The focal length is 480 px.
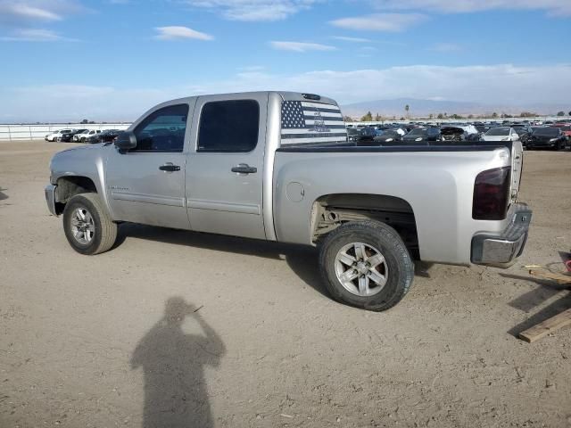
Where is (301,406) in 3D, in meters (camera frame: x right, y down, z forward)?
(0.10, 1.20, 3.00)

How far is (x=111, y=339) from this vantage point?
154 inches

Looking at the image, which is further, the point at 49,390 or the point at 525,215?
the point at 525,215

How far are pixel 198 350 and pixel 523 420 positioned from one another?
7.38 feet

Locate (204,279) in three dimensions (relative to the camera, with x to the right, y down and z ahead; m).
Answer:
(-0.89, 0.73, 5.32)

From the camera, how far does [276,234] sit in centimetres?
484

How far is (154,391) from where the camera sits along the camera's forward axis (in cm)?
316

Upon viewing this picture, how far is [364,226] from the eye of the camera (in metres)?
4.30

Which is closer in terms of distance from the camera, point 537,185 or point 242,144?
point 242,144

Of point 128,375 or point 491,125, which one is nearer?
point 128,375

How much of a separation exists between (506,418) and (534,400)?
301 millimetres

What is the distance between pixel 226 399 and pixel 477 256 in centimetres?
223

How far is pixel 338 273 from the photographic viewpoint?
14.6 ft

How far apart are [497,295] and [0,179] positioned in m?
16.3

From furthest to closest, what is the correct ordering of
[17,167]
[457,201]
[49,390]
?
1. [17,167]
2. [457,201]
3. [49,390]

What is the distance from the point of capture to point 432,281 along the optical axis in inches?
202

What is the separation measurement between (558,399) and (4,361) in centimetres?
383

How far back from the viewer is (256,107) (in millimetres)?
4918

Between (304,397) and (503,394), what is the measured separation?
1.27 meters

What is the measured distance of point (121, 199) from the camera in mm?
5867

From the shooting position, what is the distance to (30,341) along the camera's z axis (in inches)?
153

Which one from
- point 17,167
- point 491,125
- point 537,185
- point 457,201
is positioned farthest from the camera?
point 491,125

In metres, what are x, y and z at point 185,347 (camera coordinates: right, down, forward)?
(-0.78, 1.04, 3.75)
